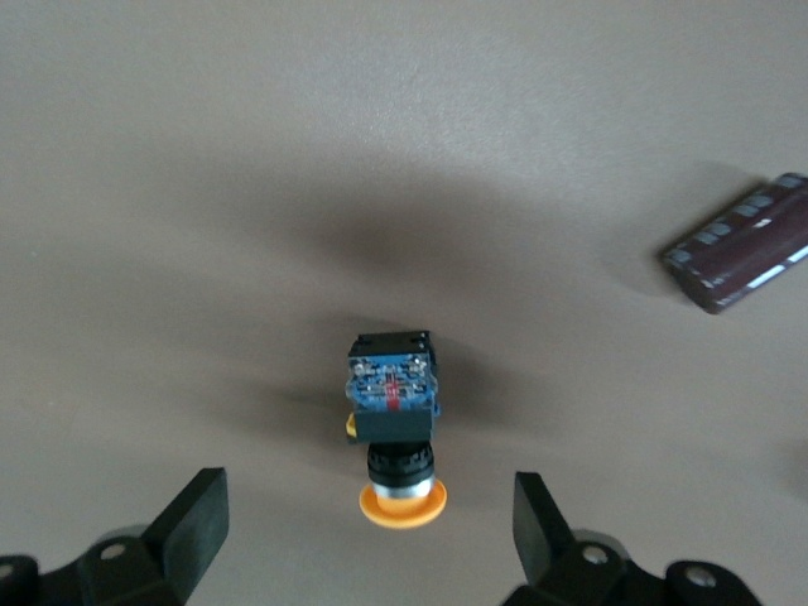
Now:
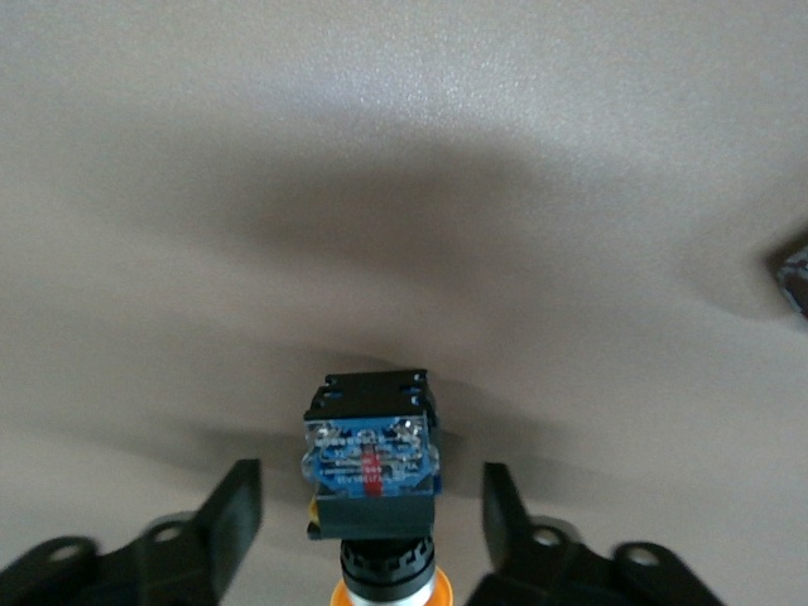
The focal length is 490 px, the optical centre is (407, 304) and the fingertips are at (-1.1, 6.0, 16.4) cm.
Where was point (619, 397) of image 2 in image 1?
[564, 350]
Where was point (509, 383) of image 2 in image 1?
[486, 340]
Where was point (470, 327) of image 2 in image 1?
[458, 300]
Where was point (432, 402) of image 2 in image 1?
[433, 349]
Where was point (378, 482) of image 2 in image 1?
[397, 400]
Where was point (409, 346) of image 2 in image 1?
[416, 313]
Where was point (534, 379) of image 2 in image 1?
[504, 337]
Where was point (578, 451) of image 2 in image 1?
[537, 390]
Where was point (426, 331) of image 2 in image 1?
[427, 303]
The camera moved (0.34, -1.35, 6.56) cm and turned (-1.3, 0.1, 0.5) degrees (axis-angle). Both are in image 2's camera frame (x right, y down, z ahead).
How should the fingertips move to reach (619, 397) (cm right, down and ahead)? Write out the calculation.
Same point in image 1: (564, 350)
Lens distortion: small
Corrected for the turn = (564, 350) rotated by (1.3, -0.1, -0.5) degrees = (563, 337)
Parallax in y = 337 − 397 = -60 px
Pixels from centre = 337 − 304 = 33 px
Depth = (focal length × move down − pixels from centre × move ahead) / parallax = (490 × (-1.35) − 33 × 6.56) / (-60) = (-661.5 − 216.48) / (-60) = -877.98 / (-60) = 14.6 cm
Right of the camera = (x − centre x) × depth / focal length = (619 − 407) × 14.6 / 490 = 6.3 cm
Down from the camera = (y − centre y) × depth / focal length = (397 − 304) × 14.6 / 490 = 2.8 cm
Offset = (right, down, depth) − fingertips = (6.3, 2.8, 14.6) − (-1.1, 6.0, 16.4) = (7.4, -3.2, -1.8) cm
If I closed now, would that point be between the fingertips? no
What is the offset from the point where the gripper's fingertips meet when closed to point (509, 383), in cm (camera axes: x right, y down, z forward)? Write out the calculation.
Same point in image 1: (486, 340)
Lens distortion: small
Corrected for the turn = (486, 340) rotated by (1.3, -0.1, -0.5) degrees = (485, 328)
Parallax in y = 328 − 383 = -55 px
Pixels from centre = 328 − 304 = 24 px
Depth = (focal length × move down − pixels from centre × move ahead) / parallax = (490 × (-1.35) − 24 × 6.56) / (-55) = (-661.5 − 157.44) / (-55) = -818.94 / (-55) = 14.9 cm
Right of the camera = (x − centre x) × depth / focal length = (509 − 407) × 14.9 / 490 = 3.1 cm
Down from the camera = (y − centre y) × depth / focal length = (383 − 304) × 14.9 / 490 = 2.4 cm
Offset = (right, down, depth) − fingertips = (3.1, 2.4, 14.9) − (-1.1, 6.0, 16.4) = (4.2, -3.6, -1.5) cm
If I closed now, would that point be between the fingertips? no
